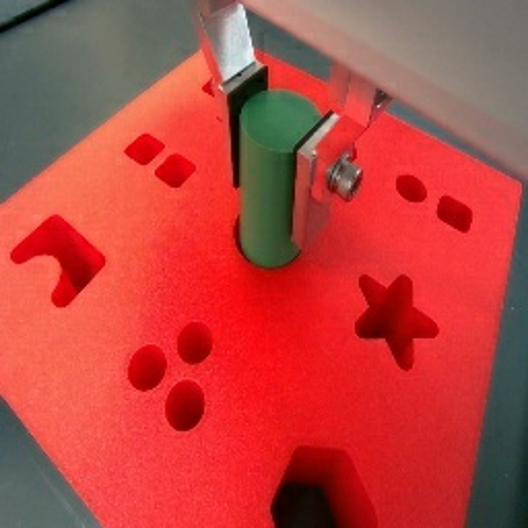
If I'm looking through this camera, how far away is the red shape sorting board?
~12.7 centimeters.
